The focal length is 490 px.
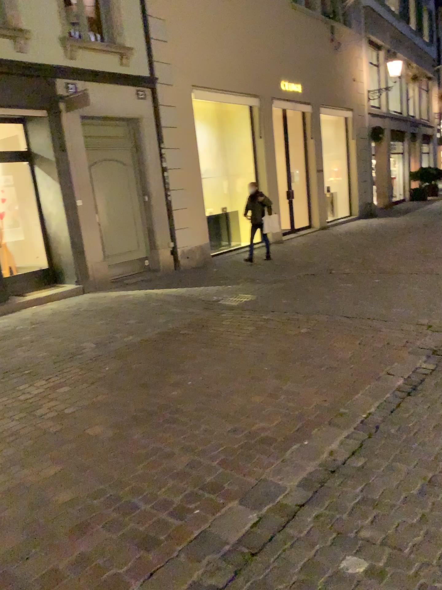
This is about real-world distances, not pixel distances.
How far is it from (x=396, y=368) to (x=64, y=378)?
2.61 meters

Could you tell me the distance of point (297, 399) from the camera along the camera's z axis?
10.5 feet

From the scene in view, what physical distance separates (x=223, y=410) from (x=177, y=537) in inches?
45.6

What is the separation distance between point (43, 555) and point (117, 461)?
2.28 ft

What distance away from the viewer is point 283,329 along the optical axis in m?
4.65

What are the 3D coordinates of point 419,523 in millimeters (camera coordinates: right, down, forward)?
(785, 924, 1921)

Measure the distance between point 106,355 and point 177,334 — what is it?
0.77 metres

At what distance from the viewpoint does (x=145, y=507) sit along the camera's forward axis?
2207mm

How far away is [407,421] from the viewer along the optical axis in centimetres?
276

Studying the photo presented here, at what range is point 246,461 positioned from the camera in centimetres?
251

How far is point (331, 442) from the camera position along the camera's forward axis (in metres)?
2.62

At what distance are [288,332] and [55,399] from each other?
2.13 m

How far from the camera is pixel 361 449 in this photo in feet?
8.26

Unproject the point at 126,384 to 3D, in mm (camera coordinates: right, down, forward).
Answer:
(-713, 735, 3723)

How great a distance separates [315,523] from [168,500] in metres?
0.68

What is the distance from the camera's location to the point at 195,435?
282 centimetres

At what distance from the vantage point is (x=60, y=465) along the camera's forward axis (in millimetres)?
2641

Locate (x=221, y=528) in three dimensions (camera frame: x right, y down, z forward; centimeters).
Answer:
(0, 100, 203)
